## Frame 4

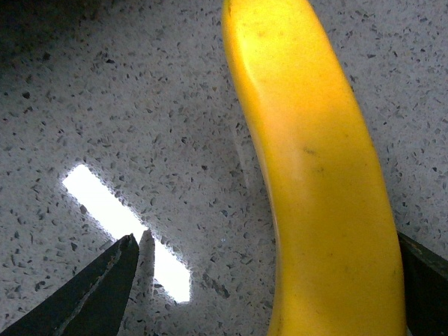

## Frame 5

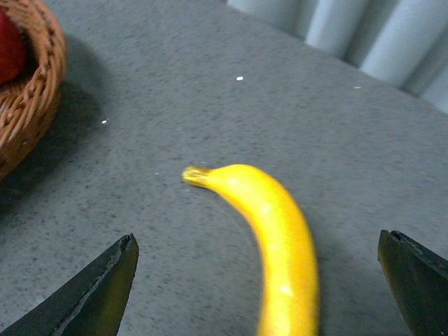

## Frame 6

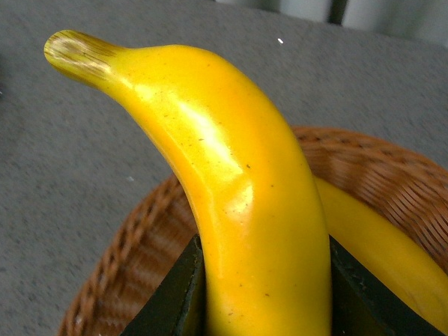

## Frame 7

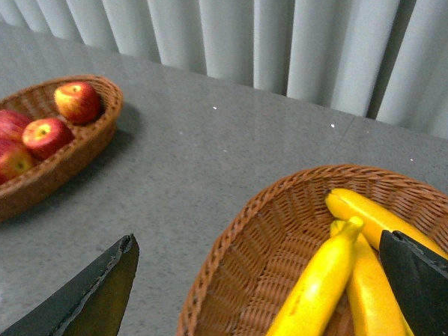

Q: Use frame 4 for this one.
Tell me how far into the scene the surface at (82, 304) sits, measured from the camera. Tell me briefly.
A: Close to 6.9 cm.
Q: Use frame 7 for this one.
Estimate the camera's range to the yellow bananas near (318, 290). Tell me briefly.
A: Roughly 24.5 cm from the viewpoint.
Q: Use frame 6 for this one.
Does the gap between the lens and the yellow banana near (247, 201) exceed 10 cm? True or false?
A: False
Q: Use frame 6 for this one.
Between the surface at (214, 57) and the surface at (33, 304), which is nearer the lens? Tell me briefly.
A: The surface at (214, 57) is closest.
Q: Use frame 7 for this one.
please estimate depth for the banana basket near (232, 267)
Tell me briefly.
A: Roughly 29.1 cm.
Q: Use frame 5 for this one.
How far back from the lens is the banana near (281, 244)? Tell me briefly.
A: I'd estimate 20.1 cm.
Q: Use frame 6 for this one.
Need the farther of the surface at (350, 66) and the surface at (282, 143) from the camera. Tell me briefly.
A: Probably the surface at (350, 66).
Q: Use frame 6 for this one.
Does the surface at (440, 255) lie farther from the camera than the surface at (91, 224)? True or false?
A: False
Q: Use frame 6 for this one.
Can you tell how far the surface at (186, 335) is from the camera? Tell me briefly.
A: Approximately 6.4 cm.
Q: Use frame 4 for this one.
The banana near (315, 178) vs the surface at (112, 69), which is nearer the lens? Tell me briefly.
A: Going with the banana near (315, 178).
